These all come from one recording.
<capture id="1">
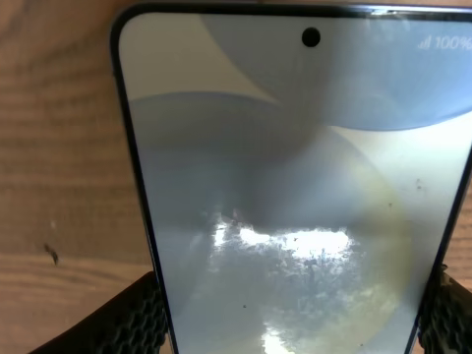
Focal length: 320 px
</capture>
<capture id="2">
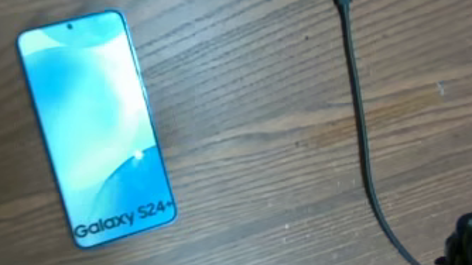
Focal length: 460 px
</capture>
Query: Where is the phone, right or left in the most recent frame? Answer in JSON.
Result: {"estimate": "left"}
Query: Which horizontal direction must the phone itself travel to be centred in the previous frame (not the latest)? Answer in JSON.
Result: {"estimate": "left"}
